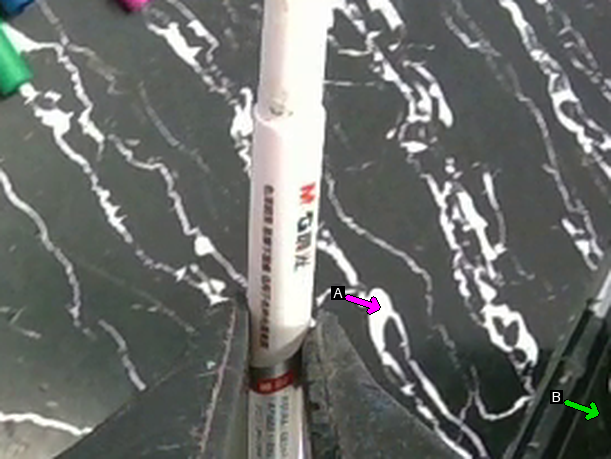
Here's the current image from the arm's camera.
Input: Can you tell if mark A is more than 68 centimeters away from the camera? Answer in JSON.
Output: {"answer": false}
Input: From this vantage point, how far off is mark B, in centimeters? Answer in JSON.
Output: {"answer_cm": 45}
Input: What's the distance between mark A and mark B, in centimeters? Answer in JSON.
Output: {"answer_cm": 15}
